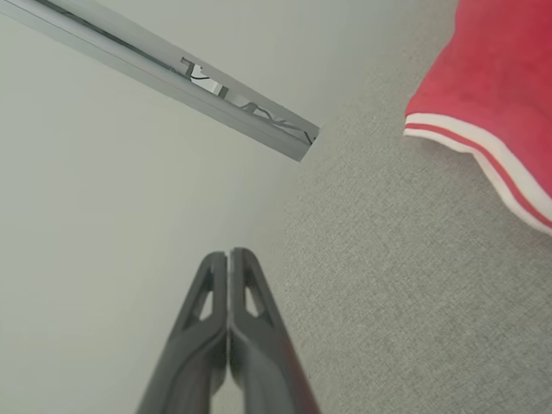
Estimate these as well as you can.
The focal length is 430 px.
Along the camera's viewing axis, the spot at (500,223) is 21.0 cm out.
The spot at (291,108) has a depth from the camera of 74.1 cm.
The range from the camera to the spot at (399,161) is 29.8 cm.
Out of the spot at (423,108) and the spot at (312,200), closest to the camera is the spot at (423,108).
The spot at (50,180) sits 73.4 cm from the camera.
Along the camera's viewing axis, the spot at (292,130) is 76.6 cm out.
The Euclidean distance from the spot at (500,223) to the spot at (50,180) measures 73.2 cm.
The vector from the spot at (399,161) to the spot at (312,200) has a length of 10.8 cm.
